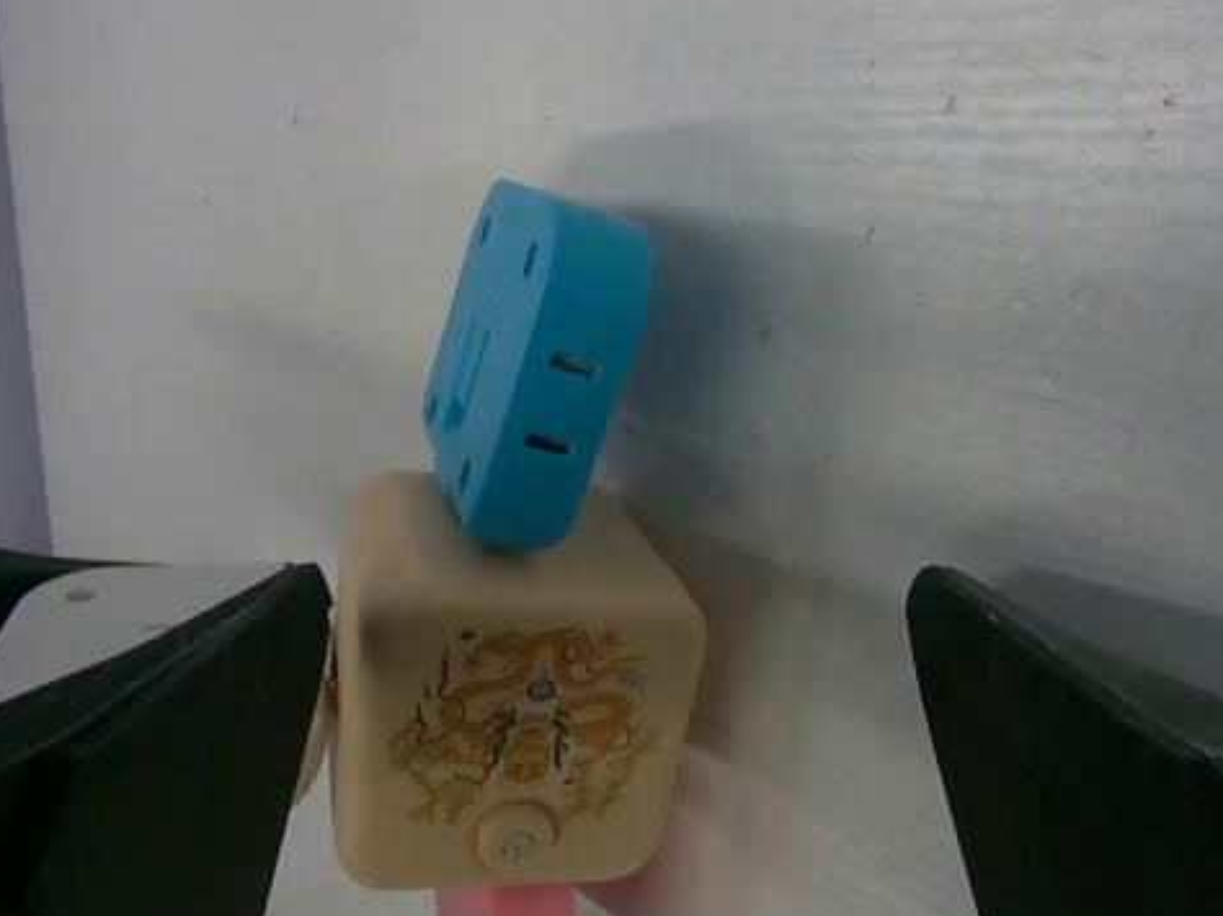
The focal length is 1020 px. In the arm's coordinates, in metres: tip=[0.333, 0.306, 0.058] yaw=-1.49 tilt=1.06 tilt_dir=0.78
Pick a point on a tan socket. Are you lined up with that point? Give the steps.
Tan socket: at (517, 687)
Where the gripper would land if lowered vertically: (813, 547)
Offset right in the picture ≈ -0.015 m
Offset up in the picture ≈ -0.017 m
Picture right, in the arm's axes = (cos(yaw), sin(yaw)) = (cos(-1.49), sin(-1.49)) = (0.081, -0.997)
Picture up, in the arm's axes = (-sin(yaw), cos(yaw)) = (0.997, 0.081)
Move = offset right · picture right + offset up · picture up = -0.015 · (0.081, -0.997) + (-0.017) · (0.997, 0.081) = (-0.018, 0.014) m
Goal = tip + move = (0.333, 0.306) + (-0.018, 0.014) = (0.315, 0.320) m
Length of the move = √((-0.018)² + 0.014²) = 0.023 m
Lined up (within 0.02 m)? 0.023 ≥ 0.02, so no
